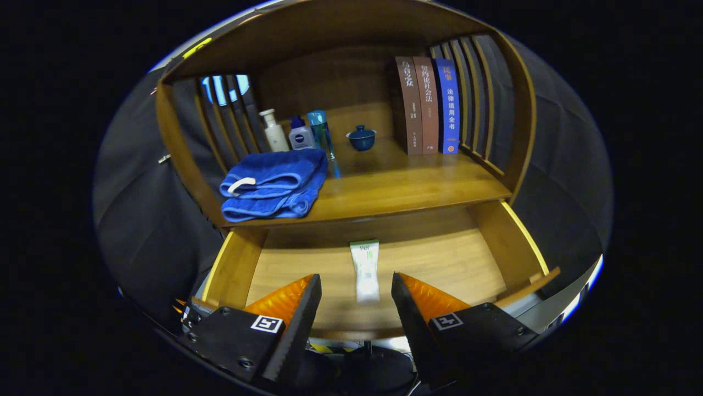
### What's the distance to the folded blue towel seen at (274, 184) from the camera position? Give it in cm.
26.3 centimetres.

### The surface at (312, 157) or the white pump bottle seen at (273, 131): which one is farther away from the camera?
The white pump bottle seen at (273, 131).

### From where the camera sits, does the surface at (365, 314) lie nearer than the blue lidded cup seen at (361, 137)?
Yes.

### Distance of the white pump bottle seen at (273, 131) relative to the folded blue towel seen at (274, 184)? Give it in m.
0.199 metres.

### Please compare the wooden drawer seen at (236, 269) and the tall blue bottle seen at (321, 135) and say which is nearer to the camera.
The wooden drawer.

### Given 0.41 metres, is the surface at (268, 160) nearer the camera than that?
Yes.

